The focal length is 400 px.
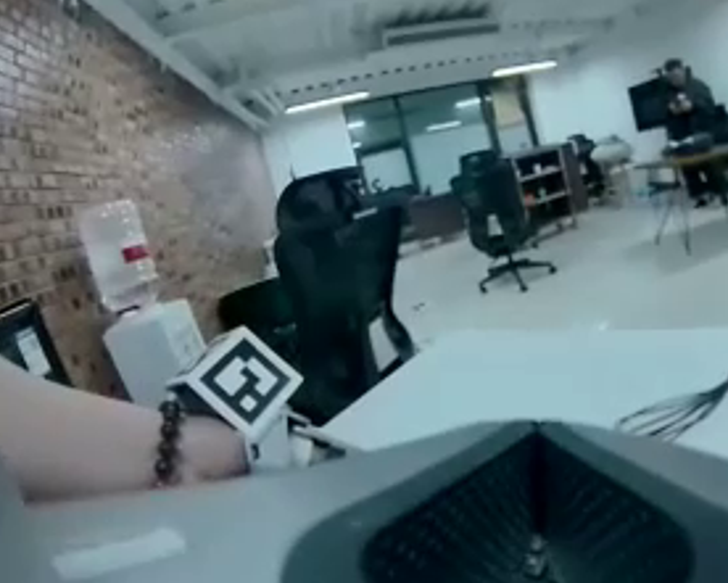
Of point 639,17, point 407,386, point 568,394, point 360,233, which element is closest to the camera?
point 568,394

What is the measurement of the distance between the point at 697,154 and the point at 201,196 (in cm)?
398.9

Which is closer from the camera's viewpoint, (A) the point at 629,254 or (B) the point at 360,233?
(B) the point at 360,233

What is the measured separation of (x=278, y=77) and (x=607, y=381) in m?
4.827

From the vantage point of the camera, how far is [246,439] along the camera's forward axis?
0.305 meters

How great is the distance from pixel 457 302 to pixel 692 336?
2.675 metres

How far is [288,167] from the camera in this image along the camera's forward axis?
4826 mm

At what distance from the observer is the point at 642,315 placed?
1.823m

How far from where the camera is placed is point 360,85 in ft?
14.512

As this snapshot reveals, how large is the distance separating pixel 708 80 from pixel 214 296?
5.479 meters

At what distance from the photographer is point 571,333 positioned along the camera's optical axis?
567 mm

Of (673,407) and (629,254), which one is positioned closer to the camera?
(673,407)

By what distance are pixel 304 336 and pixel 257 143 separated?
4.266 meters

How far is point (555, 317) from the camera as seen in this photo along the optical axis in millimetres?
2230

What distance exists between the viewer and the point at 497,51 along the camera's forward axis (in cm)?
400.3

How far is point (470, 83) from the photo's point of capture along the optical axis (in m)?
4.192

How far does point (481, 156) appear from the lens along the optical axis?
8.760 feet

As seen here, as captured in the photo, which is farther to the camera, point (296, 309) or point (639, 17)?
point (639, 17)

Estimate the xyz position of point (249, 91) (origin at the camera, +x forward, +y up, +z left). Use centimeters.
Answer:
(453.9, 222.1, 145.0)

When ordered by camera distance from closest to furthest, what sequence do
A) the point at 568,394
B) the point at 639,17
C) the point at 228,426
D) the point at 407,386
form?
the point at 228,426 < the point at 568,394 < the point at 407,386 < the point at 639,17

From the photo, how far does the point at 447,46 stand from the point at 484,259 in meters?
2.538

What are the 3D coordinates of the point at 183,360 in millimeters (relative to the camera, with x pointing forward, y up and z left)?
(1700, -275, 728)

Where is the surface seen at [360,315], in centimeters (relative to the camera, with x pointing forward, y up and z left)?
(124.3, -7.0, 1.3)
